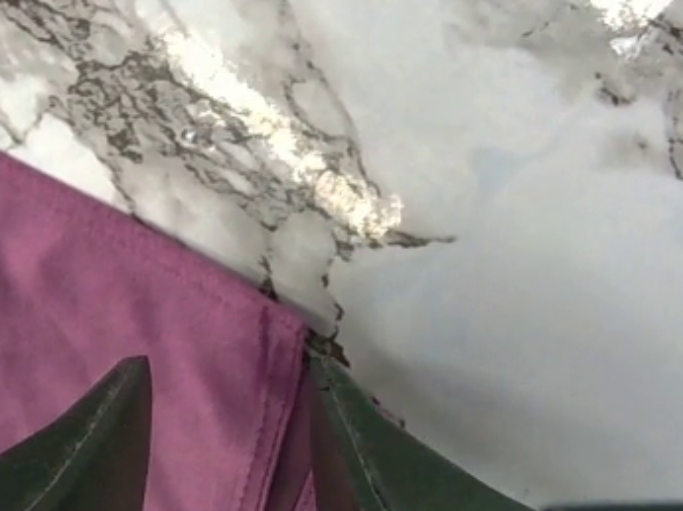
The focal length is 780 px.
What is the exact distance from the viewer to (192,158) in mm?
164

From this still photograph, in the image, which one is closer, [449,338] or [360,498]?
[360,498]

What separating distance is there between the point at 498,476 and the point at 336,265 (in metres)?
0.05

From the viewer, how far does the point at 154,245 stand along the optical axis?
0.565 feet

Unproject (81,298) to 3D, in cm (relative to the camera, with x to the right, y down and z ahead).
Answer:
(-6.4, 1.1, 18.5)

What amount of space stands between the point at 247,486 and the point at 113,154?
0.08 metres

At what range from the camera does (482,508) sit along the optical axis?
0.262 feet

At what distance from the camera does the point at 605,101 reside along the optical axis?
0.425ft

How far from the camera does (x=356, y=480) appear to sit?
0.09 metres

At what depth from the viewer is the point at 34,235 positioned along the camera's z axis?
0.615ft

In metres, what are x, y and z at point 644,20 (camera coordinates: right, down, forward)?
(0.046, -0.036, 0.125)

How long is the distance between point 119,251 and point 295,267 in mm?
46

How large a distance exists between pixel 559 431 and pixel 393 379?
0.03 meters

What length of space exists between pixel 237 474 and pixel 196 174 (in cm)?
6.8

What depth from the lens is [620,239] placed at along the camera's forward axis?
133mm

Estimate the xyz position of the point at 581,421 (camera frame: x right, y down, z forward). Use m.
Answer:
(0.043, 0.030, 0.143)

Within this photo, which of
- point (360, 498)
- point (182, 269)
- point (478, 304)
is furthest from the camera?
point (182, 269)

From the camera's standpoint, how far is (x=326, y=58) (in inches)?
5.79

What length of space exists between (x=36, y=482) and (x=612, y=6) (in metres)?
0.11

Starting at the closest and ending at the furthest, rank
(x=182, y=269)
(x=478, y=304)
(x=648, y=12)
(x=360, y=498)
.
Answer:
(x=360, y=498) < (x=648, y=12) < (x=478, y=304) < (x=182, y=269)

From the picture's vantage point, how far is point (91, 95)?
0.563ft

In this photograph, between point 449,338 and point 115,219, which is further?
point 115,219
